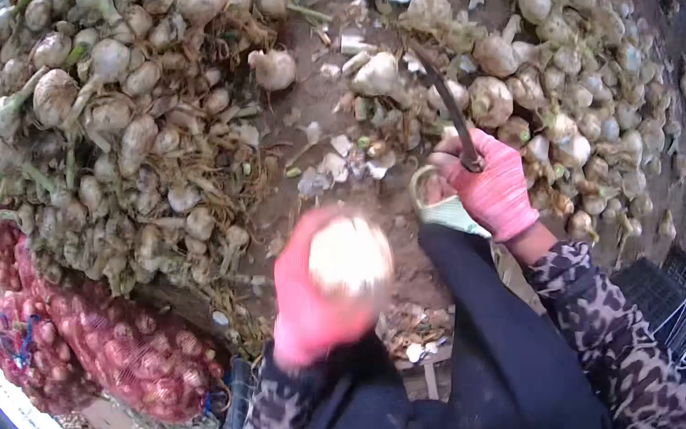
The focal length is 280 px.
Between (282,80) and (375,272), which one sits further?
(282,80)

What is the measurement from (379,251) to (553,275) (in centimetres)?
17.0

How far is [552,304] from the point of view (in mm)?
210

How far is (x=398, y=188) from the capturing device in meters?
0.421

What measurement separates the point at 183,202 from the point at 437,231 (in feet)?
1.276

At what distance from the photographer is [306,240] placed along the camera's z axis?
194 mm

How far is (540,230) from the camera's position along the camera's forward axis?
8.40 inches

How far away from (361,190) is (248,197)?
180mm

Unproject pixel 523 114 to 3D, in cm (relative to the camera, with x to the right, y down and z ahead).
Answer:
(26.9, -15.3, 33.9)

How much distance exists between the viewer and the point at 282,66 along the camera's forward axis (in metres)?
0.317

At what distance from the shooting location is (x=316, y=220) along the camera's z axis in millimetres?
198

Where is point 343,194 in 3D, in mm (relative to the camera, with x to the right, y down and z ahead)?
(0, -31, 426)

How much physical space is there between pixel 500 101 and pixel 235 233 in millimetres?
437

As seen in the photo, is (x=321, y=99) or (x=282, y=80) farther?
(x=321, y=99)

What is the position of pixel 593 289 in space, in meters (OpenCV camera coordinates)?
(0.233, 0.071, 0.177)

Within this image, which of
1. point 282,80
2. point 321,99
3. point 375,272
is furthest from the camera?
point 321,99

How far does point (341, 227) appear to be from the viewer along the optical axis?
0.189m

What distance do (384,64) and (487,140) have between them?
16.7 centimetres

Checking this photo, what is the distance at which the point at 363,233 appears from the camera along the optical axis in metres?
0.187

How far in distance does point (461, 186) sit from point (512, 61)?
21.9 cm

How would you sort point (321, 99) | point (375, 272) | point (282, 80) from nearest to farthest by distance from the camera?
point (375, 272) → point (282, 80) → point (321, 99)

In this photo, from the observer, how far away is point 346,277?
0.172m
